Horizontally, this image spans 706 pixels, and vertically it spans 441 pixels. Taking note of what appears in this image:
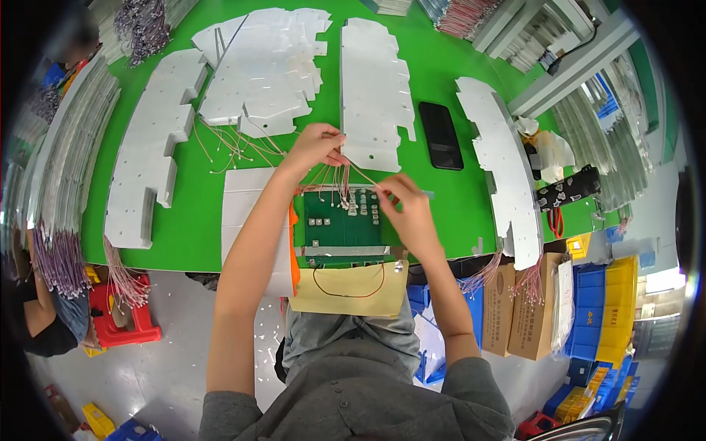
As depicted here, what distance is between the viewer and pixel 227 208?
0.319 metres

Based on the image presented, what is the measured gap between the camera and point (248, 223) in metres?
0.264

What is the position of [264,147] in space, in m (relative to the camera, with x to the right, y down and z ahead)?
(-0.140, -0.126, 0.346)

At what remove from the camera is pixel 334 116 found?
38.5cm

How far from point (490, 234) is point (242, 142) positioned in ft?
1.659

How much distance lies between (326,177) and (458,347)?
367 mm

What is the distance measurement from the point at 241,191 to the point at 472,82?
22.73 inches

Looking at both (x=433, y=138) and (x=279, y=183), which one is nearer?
(x=279, y=183)

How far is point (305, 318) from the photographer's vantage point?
459mm

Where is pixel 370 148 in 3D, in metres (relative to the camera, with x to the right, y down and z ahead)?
(0.038, -0.124, 0.364)

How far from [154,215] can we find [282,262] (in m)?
0.258

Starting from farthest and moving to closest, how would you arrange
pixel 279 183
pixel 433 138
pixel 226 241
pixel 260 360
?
pixel 260 360, pixel 433 138, pixel 226 241, pixel 279 183

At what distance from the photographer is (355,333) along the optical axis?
453mm

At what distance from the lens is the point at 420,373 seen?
32.61 inches

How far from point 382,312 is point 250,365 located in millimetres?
247

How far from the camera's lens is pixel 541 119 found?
1.866 ft

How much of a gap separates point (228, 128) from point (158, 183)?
0.156 metres

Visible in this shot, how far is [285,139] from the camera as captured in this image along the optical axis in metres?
0.361

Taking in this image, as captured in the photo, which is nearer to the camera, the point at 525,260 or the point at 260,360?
the point at 525,260

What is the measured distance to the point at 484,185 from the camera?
1.385 ft

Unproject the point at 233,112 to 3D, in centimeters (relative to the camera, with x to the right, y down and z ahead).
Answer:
(-20.7, -20.1, 33.9)

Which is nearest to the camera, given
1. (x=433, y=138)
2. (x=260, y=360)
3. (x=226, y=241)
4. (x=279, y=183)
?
(x=279, y=183)

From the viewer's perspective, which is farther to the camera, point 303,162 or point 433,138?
point 433,138
